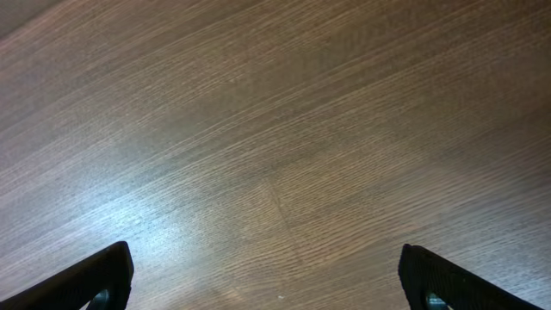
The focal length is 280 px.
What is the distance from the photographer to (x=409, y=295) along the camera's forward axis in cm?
9.1

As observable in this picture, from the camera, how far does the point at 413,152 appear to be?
0.864 ft

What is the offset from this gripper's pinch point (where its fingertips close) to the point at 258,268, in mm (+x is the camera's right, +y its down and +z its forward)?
(-14, 81, 188)

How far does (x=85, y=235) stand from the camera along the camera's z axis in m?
0.31

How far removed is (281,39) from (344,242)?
21.2 cm

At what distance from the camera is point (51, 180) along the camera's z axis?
32.0 centimetres

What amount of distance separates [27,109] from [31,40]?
0.267ft

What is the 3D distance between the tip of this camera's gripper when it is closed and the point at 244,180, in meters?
0.19

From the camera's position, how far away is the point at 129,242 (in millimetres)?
304

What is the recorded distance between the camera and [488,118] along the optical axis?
254 millimetres

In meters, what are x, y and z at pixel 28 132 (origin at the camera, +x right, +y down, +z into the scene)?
(-0.287, -0.026, 0.325)

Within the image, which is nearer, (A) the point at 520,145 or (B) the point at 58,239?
(A) the point at 520,145

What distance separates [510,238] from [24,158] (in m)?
0.52

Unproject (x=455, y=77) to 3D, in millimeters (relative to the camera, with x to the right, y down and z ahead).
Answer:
(171, -71, 259)

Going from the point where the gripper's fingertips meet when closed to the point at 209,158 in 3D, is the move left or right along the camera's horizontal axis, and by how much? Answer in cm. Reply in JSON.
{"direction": "left", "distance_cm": 6.6}

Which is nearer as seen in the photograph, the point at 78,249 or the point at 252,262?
the point at 252,262

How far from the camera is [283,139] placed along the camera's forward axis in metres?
0.28

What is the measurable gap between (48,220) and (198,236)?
0.601ft

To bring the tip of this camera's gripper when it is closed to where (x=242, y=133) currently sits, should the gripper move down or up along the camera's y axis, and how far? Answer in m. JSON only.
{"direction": "up", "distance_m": 0.055}

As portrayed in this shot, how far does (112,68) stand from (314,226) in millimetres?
279

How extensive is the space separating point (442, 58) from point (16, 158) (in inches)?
18.77

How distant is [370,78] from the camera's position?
270 millimetres

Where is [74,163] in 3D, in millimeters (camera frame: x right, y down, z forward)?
(-227, 11, 316)

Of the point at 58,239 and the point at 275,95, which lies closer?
the point at 275,95

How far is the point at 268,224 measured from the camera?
0.28 metres
